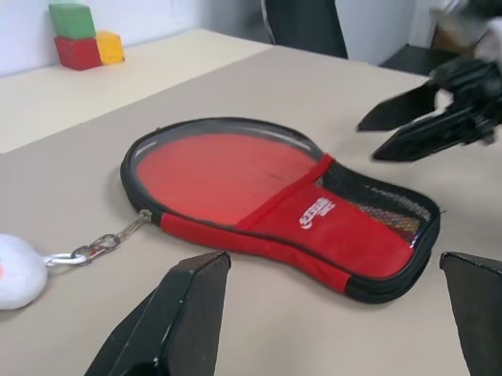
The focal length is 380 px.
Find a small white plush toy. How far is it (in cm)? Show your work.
Position in the image: (23, 272)
Endpoints: (23, 241), (23, 306)
Span in the image = 306 − 241 = 65 px
Real span ≈ 4.1 cm
Distance = focal length × real span ÷ span in the image = 380 × 4.1 ÷ 65 = 24.0 cm
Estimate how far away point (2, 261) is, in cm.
22.0
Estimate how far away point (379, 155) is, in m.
0.303
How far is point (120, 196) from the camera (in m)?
0.326
